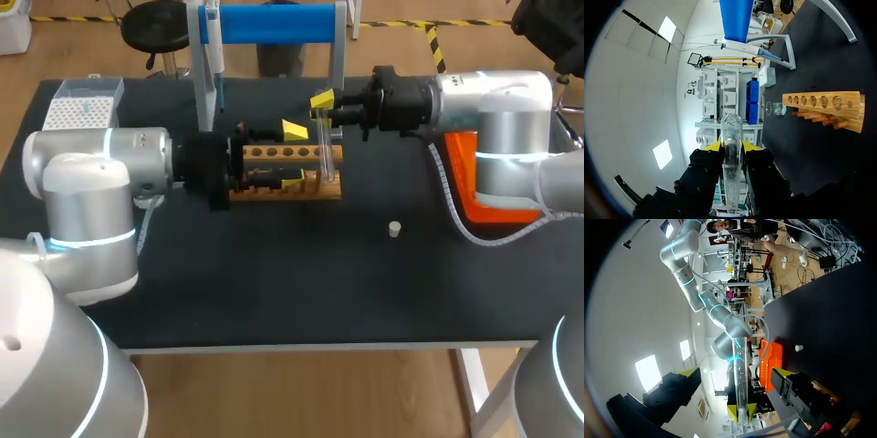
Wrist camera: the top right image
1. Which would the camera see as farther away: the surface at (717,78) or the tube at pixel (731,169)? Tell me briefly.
It would be the surface at (717,78).
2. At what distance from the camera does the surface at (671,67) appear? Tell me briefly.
Depth: 2.01 meters.
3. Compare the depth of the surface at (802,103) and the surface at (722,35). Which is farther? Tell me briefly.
The farther one is the surface at (722,35).
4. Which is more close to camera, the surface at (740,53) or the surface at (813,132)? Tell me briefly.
The surface at (813,132) is nearer.
